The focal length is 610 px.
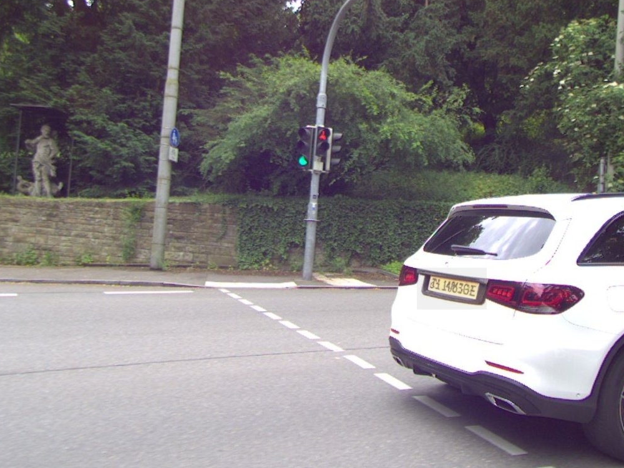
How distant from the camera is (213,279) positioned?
12.0m

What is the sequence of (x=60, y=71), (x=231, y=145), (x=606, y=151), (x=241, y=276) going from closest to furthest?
(x=241, y=276)
(x=231, y=145)
(x=606, y=151)
(x=60, y=71)

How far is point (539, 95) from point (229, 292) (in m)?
12.2

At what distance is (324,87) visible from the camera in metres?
14.3

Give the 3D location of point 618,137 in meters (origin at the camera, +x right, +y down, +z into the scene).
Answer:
(7.60, -2.32, 15.45)

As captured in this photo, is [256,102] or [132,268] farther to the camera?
[256,102]

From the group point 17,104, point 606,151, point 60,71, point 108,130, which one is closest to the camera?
point 606,151

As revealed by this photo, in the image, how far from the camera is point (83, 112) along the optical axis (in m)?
17.8

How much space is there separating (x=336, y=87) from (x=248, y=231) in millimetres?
4000

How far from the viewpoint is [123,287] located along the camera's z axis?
33.5 ft

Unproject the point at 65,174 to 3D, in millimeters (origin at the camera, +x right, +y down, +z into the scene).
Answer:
(-7747, -1797, 19046)

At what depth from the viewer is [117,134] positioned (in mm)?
16958

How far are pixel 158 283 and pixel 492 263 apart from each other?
8.64m

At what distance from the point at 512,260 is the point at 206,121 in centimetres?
1511

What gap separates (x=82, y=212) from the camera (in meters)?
14.8

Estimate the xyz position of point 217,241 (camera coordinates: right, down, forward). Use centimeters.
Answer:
(-233, 17, 1497)

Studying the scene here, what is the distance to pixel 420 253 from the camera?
3.73 metres

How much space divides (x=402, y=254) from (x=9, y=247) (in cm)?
1350

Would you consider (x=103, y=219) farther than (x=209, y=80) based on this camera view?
No

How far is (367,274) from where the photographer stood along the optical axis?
4.01 meters

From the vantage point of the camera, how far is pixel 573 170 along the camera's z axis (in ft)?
57.4

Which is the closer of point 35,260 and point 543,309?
point 543,309

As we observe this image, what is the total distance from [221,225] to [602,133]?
9976 mm
